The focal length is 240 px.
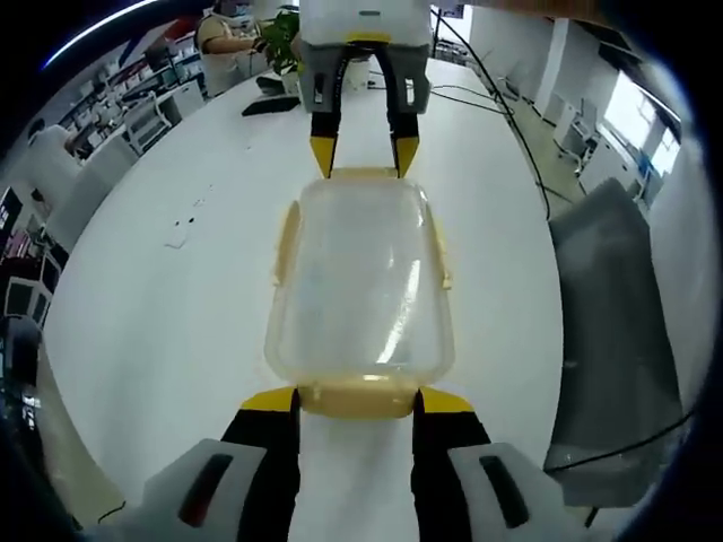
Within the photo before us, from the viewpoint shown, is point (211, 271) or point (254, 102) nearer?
point (211, 271)

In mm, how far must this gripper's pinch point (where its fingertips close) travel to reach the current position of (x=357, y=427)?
111

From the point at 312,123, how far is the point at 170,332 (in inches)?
11.48

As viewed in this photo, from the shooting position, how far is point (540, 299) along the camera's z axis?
0.819ft

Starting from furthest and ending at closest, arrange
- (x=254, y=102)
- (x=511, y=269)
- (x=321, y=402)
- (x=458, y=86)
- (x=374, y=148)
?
1. (x=458, y=86)
2. (x=254, y=102)
3. (x=374, y=148)
4. (x=511, y=269)
5. (x=321, y=402)

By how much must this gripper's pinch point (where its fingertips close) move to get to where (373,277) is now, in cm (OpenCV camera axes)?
(1.5, -5.3, 6.9)

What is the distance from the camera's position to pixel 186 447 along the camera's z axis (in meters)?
0.168

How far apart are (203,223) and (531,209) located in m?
0.553

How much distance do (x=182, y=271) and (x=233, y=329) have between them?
134 mm

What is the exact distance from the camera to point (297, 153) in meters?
0.389

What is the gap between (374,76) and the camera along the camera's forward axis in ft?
2.232

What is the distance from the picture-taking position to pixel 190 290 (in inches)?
10.25

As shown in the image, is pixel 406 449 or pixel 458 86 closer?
pixel 406 449

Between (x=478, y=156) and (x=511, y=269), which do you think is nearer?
(x=511, y=269)

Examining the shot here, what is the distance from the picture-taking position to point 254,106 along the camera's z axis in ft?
1.732

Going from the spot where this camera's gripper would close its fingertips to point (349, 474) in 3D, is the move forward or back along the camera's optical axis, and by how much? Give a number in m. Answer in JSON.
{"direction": "forward", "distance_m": 0.046}

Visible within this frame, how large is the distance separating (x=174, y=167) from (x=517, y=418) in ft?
2.630

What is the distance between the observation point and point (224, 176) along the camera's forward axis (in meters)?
0.370

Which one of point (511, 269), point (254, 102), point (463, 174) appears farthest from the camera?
point (254, 102)

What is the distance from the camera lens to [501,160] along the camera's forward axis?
39.5 cm

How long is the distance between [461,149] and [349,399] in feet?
1.600

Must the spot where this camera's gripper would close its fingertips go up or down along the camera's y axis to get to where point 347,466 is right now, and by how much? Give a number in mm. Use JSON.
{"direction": "down", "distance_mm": 125}

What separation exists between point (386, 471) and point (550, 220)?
1.500ft

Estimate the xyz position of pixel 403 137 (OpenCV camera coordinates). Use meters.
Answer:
(0.038, -0.118, 0.169)

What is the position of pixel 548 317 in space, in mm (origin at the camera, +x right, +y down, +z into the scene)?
(251, 50, 237)

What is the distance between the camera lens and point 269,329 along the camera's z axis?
22.2 cm

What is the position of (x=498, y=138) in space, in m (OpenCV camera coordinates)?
(0.359, -0.361, 0.450)
